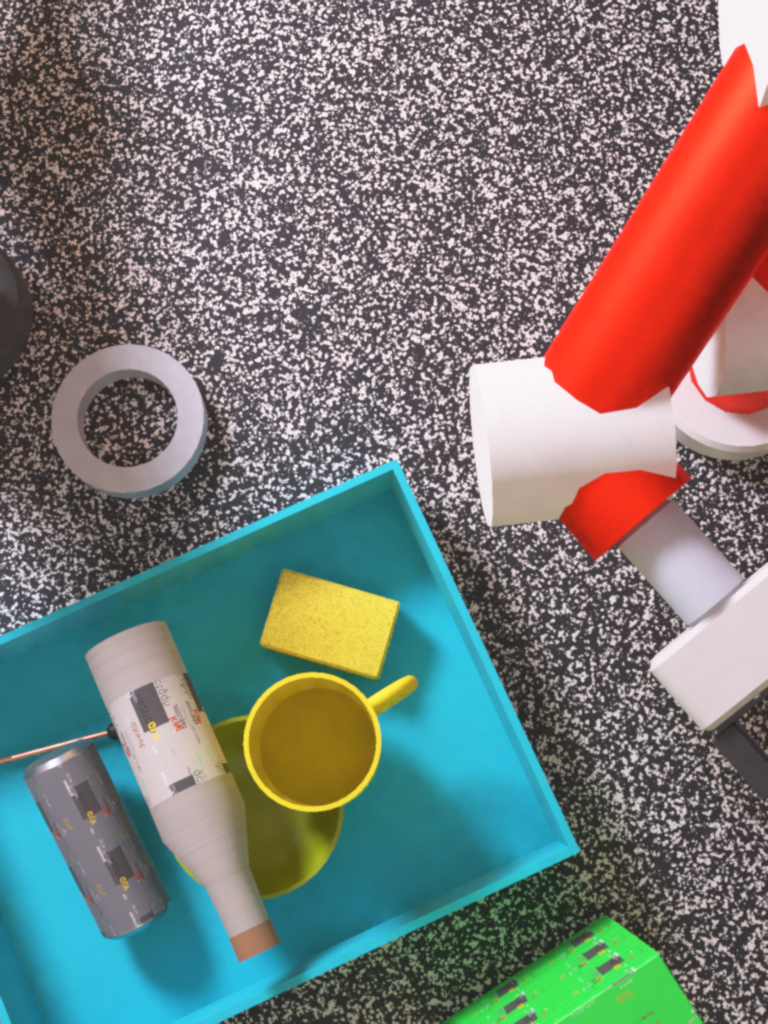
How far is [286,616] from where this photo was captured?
3.371 ft

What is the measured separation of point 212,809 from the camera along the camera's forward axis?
36.77 inches

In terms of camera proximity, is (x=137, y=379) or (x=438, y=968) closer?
(x=438, y=968)

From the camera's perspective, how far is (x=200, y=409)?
1.067 metres

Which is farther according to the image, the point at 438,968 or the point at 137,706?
the point at 438,968

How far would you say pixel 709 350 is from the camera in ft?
3.051

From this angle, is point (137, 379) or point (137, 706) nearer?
point (137, 706)

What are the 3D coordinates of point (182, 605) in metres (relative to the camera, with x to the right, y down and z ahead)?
(-0.151, 0.070, 1.063)

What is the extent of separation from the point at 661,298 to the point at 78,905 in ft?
1.962

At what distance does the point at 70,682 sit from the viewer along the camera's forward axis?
3.455 ft

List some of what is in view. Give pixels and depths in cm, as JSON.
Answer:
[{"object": "can", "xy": [97, 839], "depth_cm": 96.9}]

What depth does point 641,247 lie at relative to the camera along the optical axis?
81.5 centimetres

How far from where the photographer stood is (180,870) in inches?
40.55

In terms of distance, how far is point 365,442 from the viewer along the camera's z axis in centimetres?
108.7

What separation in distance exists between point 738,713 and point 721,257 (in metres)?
0.278

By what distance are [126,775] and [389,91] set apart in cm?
57.4

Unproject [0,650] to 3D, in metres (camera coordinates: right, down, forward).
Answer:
(-0.273, 0.099, 1.006)

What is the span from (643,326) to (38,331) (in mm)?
507
